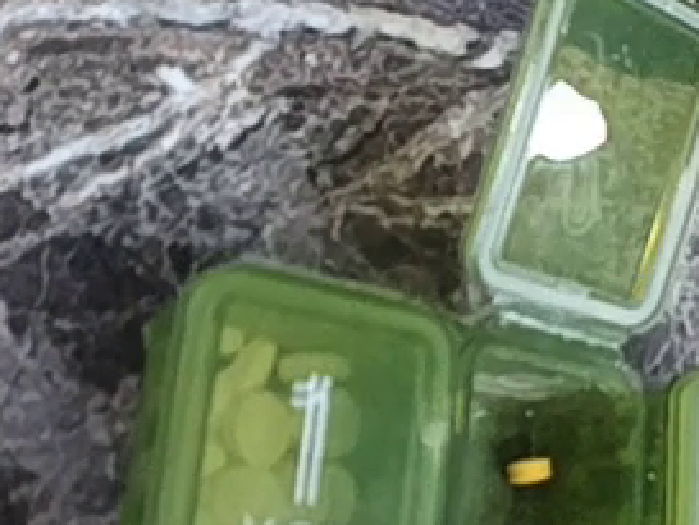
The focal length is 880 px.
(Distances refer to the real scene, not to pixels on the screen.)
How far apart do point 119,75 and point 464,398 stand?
0.194 feet

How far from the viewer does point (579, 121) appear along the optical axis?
0.100 meters

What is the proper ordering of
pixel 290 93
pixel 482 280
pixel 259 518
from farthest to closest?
pixel 290 93
pixel 482 280
pixel 259 518

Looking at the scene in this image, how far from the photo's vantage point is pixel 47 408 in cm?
9.3

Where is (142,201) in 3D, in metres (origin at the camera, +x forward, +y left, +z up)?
(0.105, 0.025, 0.008)

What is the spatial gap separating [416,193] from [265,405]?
51 mm

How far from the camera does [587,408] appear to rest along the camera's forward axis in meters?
0.104

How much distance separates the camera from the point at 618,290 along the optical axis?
0.101 m

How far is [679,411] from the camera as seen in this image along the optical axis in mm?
98

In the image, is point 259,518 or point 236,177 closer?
point 259,518

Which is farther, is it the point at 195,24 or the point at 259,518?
the point at 195,24

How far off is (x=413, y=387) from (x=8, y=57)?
6.5 centimetres

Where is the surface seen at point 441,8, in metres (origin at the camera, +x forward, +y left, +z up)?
(0.133, -0.014, 0.039)

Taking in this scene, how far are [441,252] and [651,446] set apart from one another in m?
0.039

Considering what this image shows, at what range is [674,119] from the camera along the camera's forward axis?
0.103m

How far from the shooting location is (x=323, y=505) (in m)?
0.077

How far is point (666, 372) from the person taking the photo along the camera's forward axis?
0.130 m

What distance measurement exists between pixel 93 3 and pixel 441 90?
51mm

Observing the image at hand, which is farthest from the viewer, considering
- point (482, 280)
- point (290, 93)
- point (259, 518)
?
point (290, 93)

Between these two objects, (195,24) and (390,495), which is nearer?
(390,495)

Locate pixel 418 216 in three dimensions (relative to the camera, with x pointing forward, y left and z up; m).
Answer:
(0.120, -0.009, 0.006)

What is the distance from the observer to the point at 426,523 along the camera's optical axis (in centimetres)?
8.1

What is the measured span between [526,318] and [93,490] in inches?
2.06
